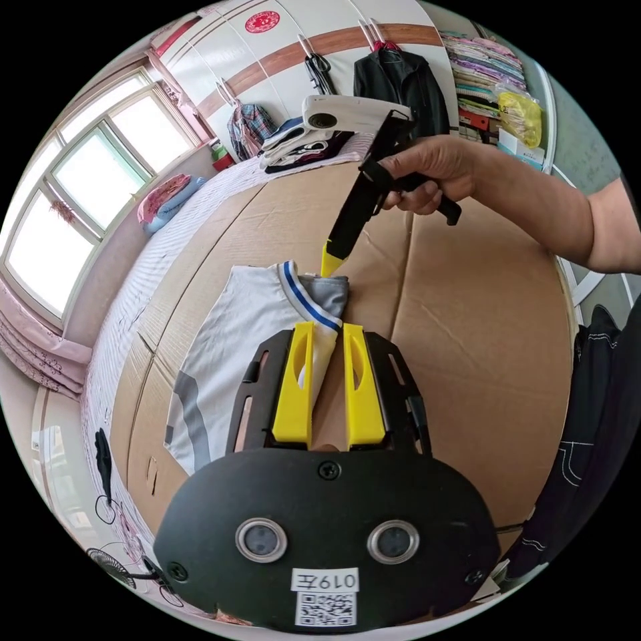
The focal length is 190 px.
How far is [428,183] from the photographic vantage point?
0.141 meters

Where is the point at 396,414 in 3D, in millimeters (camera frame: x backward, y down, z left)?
(-68, 37, -30)

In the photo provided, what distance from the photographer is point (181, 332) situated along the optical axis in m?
0.347

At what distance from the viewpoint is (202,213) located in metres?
0.793

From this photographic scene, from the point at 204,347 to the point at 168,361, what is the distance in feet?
0.614

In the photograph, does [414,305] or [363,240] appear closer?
[414,305]

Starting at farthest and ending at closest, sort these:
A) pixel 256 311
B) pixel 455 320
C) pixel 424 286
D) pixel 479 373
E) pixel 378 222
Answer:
pixel 378 222, pixel 256 311, pixel 424 286, pixel 455 320, pixel 479 373

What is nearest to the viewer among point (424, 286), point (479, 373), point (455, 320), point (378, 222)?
point (479, 373)

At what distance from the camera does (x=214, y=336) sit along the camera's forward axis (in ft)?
0.826

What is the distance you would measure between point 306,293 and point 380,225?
17.7 cm

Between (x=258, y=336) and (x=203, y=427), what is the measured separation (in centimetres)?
15.5

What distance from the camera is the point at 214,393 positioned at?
0.720 ft

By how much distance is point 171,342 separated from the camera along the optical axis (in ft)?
1.135

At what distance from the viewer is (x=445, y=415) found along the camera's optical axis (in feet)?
0.486

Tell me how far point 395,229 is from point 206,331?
335mm

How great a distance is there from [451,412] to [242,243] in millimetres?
494

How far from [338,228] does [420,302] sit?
0.408 ft

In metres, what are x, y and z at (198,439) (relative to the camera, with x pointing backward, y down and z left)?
(-0.202, 0.163, 0.178)

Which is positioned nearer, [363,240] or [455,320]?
[455,320]

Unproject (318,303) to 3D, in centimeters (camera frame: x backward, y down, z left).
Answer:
(-22.5, -2.6, 0.6)

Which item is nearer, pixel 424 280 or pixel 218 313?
pixel 424 280

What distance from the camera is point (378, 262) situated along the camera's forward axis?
9.61 inches

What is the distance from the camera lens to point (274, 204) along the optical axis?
1.430 ft
